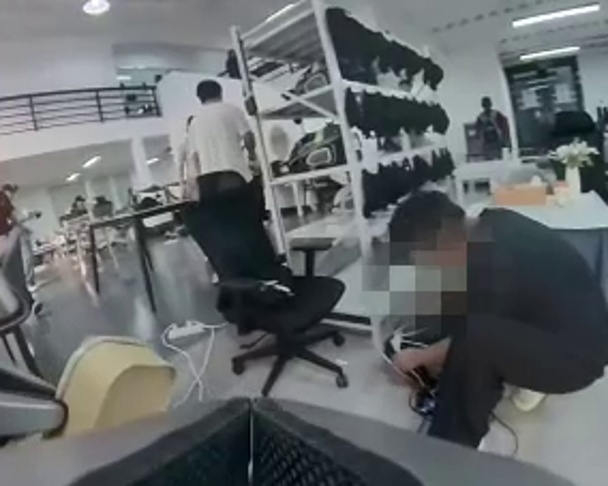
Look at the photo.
<question>From the camera, how far is the point at (315, 155)? Answer in a sentence.</question>
<answer>That's 1.85 m.</answer>
<question>Judging by depth only, is the container @ (110, 384) nearer to the viewer than the point at (302, 290)? (yes/no)
Answer 'none' if you can't see it.</question>
<answer>yes</answer>
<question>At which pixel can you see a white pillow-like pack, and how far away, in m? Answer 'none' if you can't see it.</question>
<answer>none</answer>
<question>closest to cam between the point at (206, 217) and the point at (437, 3)? Answer in a sentence.</question>
<answer>The point at (206, 217) is nearer the lens.</answer>
